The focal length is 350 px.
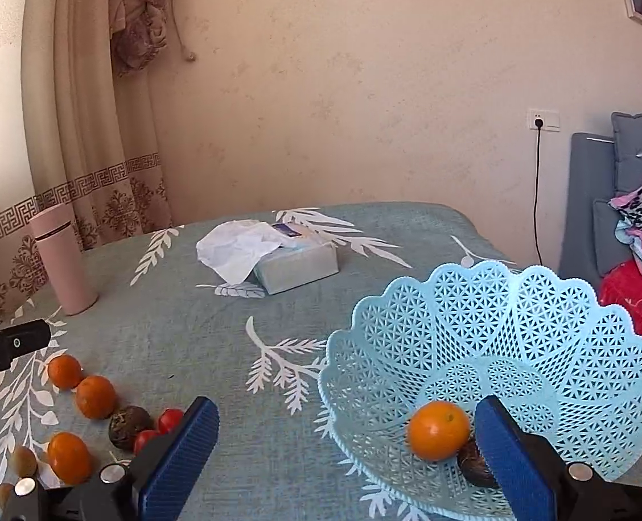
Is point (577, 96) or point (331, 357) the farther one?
point (577, 96)

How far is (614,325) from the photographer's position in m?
0.178

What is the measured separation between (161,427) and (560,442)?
0.274 meters

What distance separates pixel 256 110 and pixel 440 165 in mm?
720

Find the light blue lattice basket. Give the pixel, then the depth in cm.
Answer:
[564,332], 21.9 cm

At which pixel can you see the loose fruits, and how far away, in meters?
(94, 397), 0.236 meters

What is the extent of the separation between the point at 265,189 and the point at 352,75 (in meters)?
0.532

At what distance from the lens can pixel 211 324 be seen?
358 mm

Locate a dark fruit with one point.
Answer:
(476, 466)

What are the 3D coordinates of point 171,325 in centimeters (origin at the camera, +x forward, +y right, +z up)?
(36.7, -17.1, -6.9)

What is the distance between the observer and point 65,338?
1.204 feet

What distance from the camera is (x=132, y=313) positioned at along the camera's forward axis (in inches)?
15.90

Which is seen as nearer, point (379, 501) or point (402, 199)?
point (379, 501)

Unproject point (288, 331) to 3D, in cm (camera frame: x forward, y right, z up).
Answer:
(33.2, -3.2, -6.8)

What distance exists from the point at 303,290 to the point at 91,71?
0.907m

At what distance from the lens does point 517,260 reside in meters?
1.440

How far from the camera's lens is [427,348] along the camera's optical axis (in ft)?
0.871

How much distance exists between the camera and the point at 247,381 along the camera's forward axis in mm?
275

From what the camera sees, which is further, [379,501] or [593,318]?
[593,318]

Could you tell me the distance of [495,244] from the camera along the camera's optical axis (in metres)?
1.407
